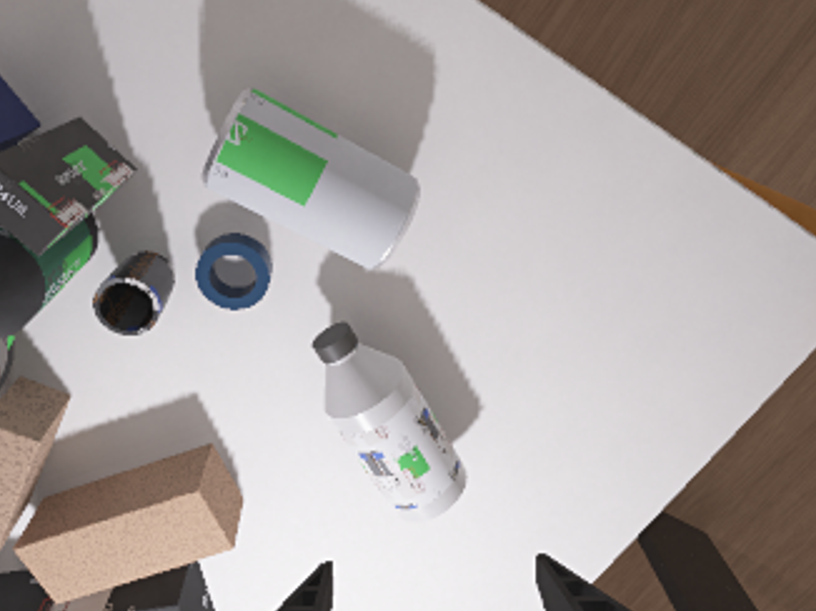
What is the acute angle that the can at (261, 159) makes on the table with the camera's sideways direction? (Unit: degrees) 30
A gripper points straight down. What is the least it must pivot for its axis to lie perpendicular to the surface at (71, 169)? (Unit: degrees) 90
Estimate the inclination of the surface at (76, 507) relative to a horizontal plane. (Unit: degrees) 90
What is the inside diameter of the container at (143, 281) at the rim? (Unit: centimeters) 3.4
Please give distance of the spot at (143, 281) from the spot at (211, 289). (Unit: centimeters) 5.0
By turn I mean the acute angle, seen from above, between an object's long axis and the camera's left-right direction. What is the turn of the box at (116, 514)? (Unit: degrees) 18
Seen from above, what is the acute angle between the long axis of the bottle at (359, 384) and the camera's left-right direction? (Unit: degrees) 63
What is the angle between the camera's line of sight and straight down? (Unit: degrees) 26
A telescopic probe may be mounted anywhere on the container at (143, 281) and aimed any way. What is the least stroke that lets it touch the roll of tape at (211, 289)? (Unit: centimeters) 1.7
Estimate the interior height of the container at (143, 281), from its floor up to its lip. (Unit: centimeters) 5.0
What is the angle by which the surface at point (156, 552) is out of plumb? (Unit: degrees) 90
